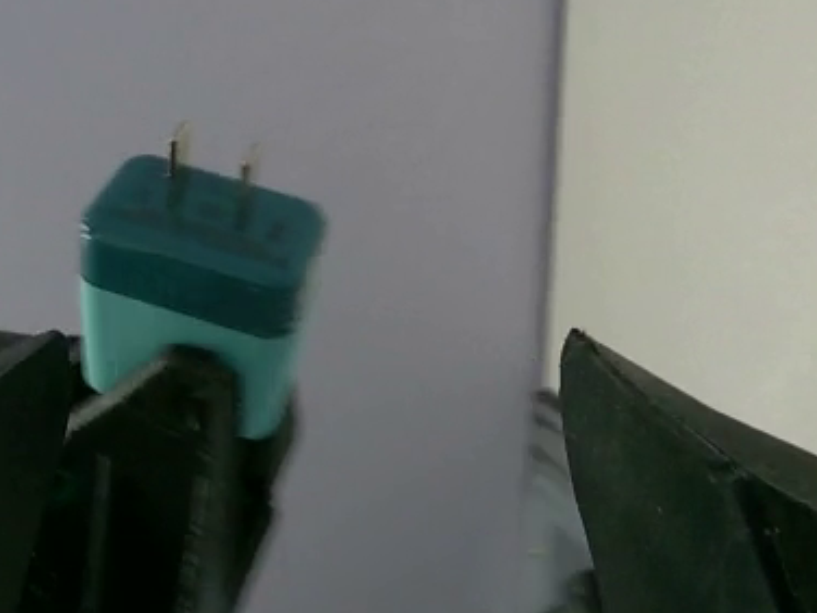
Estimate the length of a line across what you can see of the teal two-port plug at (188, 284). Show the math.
Actual span ≈ 4.0 cm
Edges: (82, 260), (304, 312)
Apparent span = √((304 - 82)² + (312 - 260)²) = 228 px
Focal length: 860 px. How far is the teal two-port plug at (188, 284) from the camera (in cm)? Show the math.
Depth = focal length · actual span / apparent span = 860 · 4.0 / 228 = 15.1 cm
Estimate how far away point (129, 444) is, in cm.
17.2
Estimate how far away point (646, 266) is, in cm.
60.2
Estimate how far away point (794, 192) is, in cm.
46.5
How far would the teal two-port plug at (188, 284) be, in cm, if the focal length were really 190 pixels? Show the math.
Depth = focal length · actual span / apparent span = 190 · 4.0 / 228 = 3.3 cm
